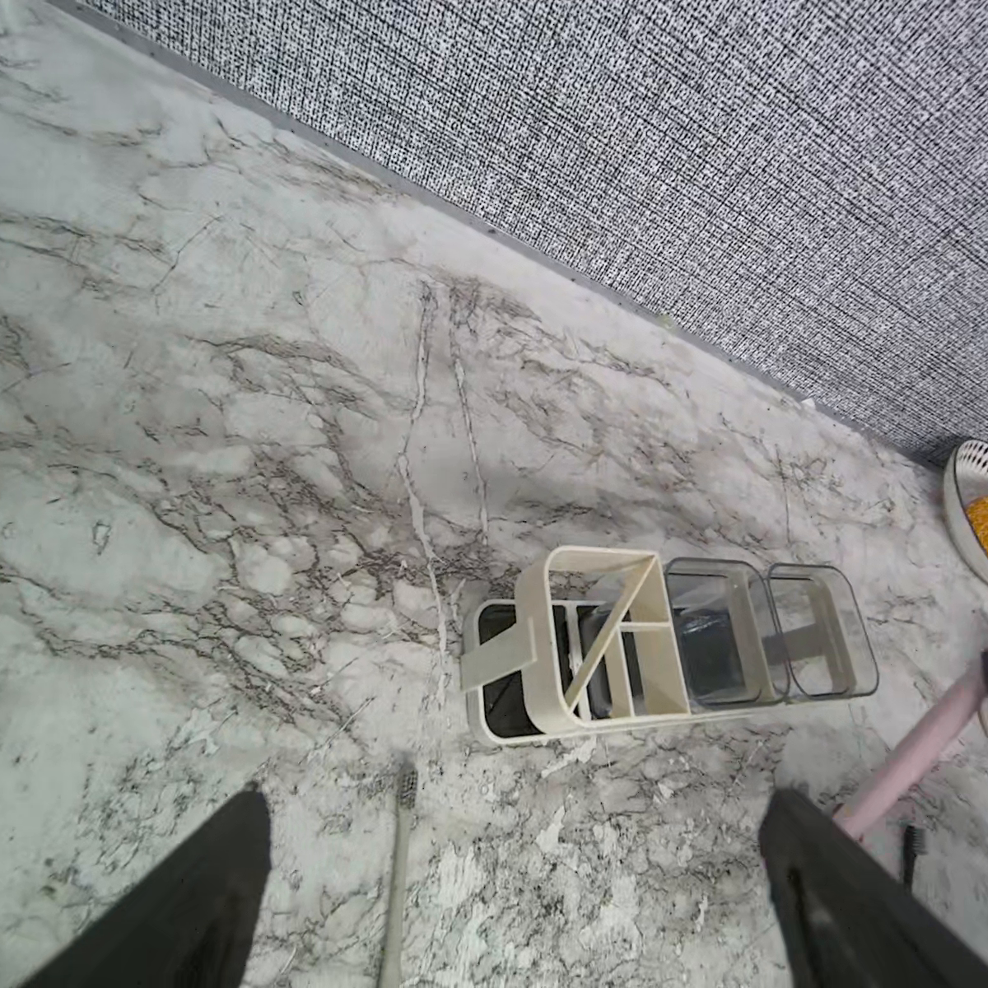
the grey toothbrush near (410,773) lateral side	Left.
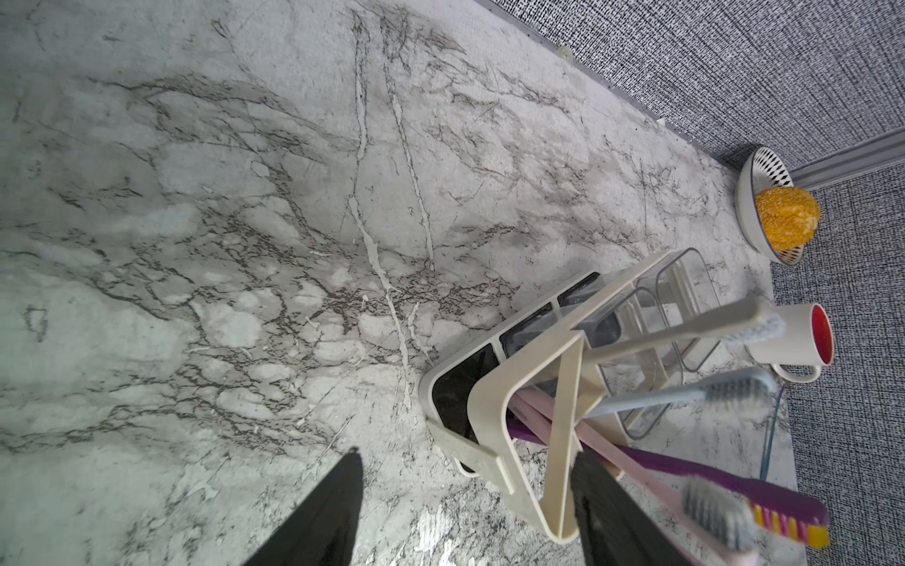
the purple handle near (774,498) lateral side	Right.
